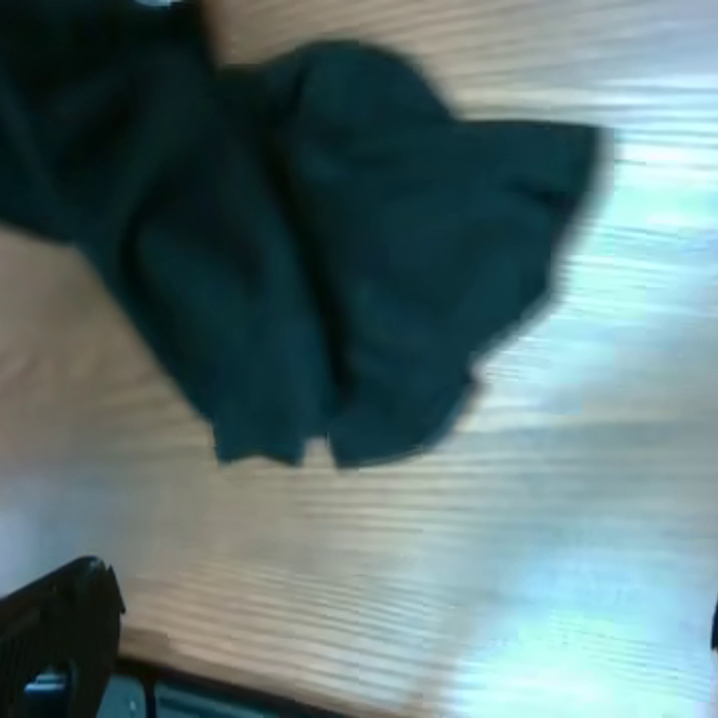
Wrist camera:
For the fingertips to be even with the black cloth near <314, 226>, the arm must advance 11.8 inches.
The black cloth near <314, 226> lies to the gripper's left.
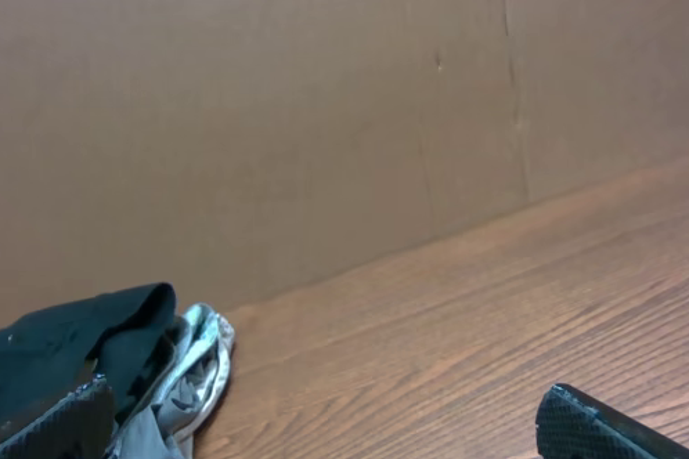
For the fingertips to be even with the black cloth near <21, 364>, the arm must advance 8.4 inches.
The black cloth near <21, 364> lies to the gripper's left.
